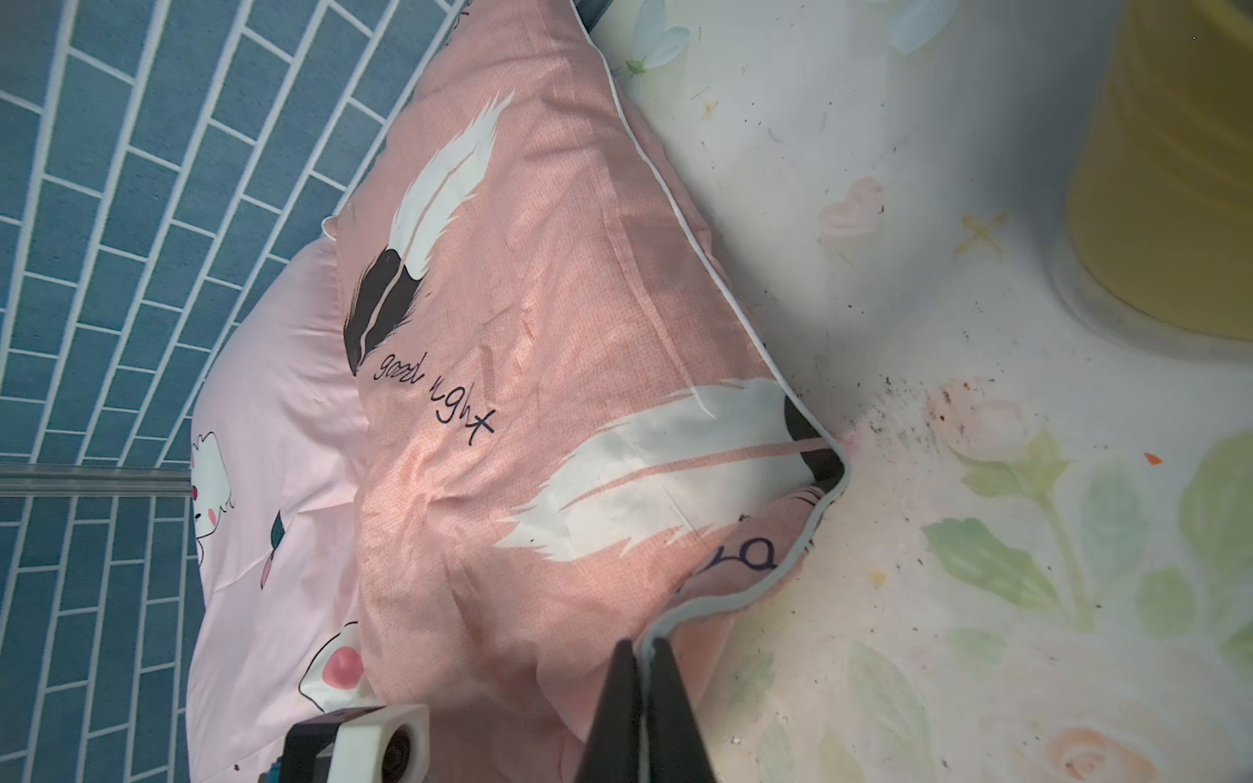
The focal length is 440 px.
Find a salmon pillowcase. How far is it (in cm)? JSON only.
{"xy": [602, 479], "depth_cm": 22.7}
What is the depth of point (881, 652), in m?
0.223
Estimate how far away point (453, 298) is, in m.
0.360
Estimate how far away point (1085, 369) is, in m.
0.196
